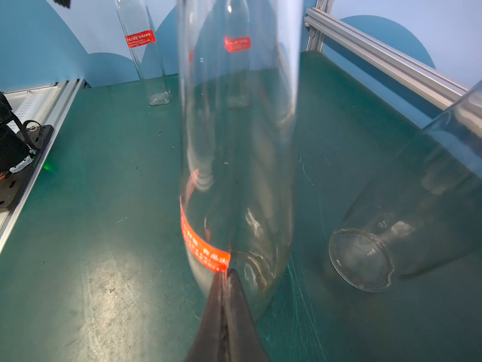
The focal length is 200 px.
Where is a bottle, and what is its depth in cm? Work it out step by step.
Position in the image: (136, 21)
Edge pixels: (131, 54), (158, 46)
Size in the image = sqrt((158 - 131)^2 + (54 - 46)^2) = 28 px
Actual size ≈ 5.6 cm
Distance = focal length * actual size / size in the image = 200 * 5.6 / 28 = 40.0 cm
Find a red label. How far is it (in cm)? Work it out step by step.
Position in the image: (140, 39)
Edge pixels: (127, 42), (154, 35)
Size in the image = sqrt((154 - 127)^2 + (42 - 35)^2) = 28 px
Actual size ≈ 5.4 cm
Distance = focal length * actual size / size in the image = 200 * 5.4 / 28 = 38.6 cm
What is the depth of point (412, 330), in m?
0.213
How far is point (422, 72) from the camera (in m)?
0.365
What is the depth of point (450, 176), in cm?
12.7
